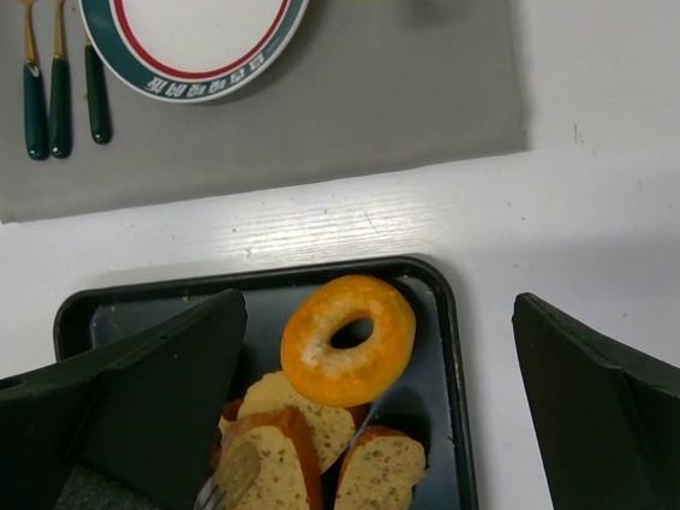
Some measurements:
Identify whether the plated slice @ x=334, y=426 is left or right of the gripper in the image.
Left.
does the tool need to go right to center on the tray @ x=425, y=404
Yes.
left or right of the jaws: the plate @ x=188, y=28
Left.
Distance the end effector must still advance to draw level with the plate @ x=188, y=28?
28.2 cm.
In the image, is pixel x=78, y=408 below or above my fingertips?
Below.
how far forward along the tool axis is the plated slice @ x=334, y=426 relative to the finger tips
3.6 cm.
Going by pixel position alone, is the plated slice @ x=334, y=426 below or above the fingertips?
Below.
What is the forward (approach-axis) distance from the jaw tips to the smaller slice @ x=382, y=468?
0.9 cm.
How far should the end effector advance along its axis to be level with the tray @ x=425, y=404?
5.2 cm.
